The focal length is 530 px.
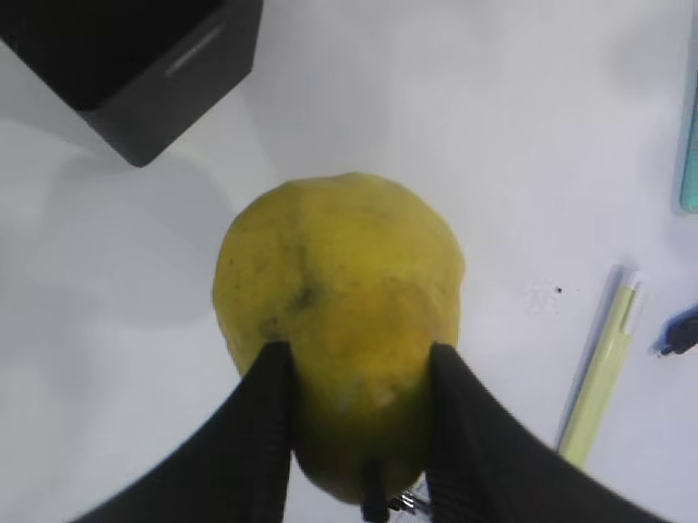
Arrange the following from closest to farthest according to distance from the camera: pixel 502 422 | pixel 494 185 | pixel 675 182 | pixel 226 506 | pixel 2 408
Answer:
pixel 226 506 → pixel 502 422 → pixel 2 408 → pixel 494 185 → pixel 675 182

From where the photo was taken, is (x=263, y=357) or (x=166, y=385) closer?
(x=263, y=357)

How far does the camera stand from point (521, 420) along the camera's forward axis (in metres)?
0.288

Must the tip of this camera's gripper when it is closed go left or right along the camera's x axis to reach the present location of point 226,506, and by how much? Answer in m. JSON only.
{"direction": "left", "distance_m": 0.017}

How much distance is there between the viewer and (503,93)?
28.3 centimetres

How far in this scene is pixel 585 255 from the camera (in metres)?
0.296

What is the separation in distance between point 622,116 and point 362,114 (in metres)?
0.150

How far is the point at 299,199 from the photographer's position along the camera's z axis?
0.124 m

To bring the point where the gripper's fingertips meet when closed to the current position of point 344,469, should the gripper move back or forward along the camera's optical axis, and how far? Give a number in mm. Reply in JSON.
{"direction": "back", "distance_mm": 22}

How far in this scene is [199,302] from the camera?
0.247 m

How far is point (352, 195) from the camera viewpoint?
0.124 m

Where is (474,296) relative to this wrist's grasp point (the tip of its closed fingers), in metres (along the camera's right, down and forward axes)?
(0.063, -0.004, 0.160)

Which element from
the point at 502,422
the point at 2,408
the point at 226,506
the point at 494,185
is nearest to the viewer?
the point at 226,506

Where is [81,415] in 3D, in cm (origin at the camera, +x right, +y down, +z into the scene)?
(-11.7, 7.5, 23.5)

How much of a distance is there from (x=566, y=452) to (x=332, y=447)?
0.771 feet

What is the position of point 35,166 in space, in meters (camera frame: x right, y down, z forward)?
(-0.133, -0.033, 0.229)

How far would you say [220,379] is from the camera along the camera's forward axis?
0.249 m

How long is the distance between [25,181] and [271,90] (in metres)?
0.112

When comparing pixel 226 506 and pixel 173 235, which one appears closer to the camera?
pixel 226 506

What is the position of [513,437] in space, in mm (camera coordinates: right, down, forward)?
(25, 29, 81)

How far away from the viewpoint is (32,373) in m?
0.230

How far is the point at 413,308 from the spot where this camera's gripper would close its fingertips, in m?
0.024

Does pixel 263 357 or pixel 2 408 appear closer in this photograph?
pixel 263 357

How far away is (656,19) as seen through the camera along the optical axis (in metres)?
0.306

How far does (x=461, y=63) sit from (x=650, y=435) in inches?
9.17

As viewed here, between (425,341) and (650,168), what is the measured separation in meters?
0.259
